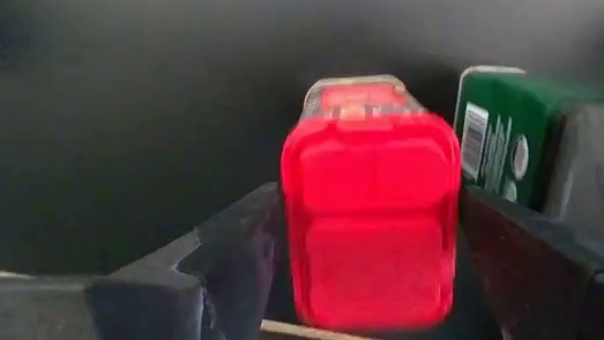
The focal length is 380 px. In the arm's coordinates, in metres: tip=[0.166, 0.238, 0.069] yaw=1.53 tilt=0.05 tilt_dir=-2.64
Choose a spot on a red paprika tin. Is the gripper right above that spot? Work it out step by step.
Red paprika tin: at (370, 219)
Where the gripper would land: (374, 199)
Gap right in the image ≈ -0.002 m
Gap up in the image ≈ 0.004 m
Image right, in the arm's axes = (cos(yaw), sin(yaw)) = (cos(1.53), sin(1.53)) = (0.041, 0.999)
Image up, in the arm's axes = (-sin(yaw), cos(yaw)) = (-0.999, 0.041)
Move = gap right · image right + gap up · image up = -0.002 · (0.041, 0.999) + 0.004 · (-0.999, 0.041) = (-0.004, -0.002) m
Goal = tip + move = (0.166, 0.238) + (-0.004, -0.002) = (0.162, 0.236) m
Distance to move = √((-0.004)² + (-0.002)²) = 0.004 m
Lined up (within 0.02 m)? 0.004 < 0.02, so yes
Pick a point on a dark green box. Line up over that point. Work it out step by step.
Dark green box: at (506, 145)
Where the gripper would land: (374, 199)
Gap right in the image ≈ 0.047 m
Gap up in the image ≈ 0.010 m
Image right, in the arm's axes = (cos(yaw), sin(yaw)) = (cos(1.53), sin(1.53)) = (0.041, 0.999)
Image up, in the arm's axes = (-sin(yaw), cos(yaw)) = (-0.999, 0.041)
Move = gap right · image right + gap up · image up = 0.047 · (0.041, 0.999) + 0.010 · (-0.999, 0.041) = (-0.008, 0.047) m
Goal = tip + move = (0.166, 0.238) + (-0.008, 0.047) = (0.158, 0.285) m
Distance to move = √((-0.008)² + 0.047²) = 0.048 m
Lined up already (within 0.02 m)? 0.048 ≥ 0.02, so no
